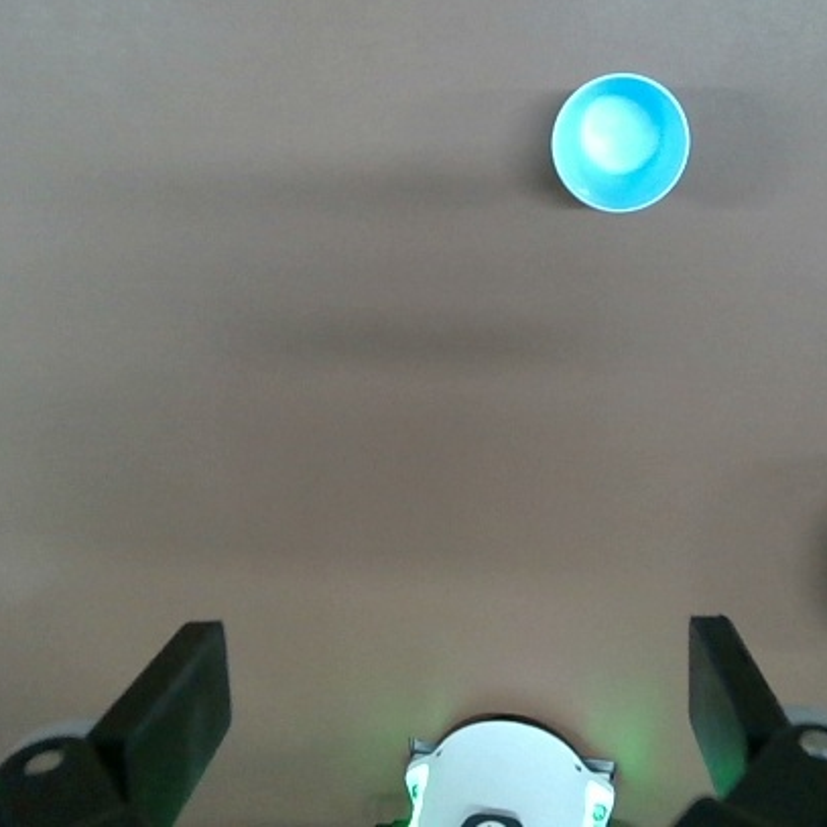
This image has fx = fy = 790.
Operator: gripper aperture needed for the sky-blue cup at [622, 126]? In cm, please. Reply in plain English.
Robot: For the sky-blue cup at [622, 126], the width is 8.2 centimeters.
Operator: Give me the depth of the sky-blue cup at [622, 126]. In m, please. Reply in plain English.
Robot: The sky-blue cup at [622, 126] appears at a camera distance of 0.495 meters.
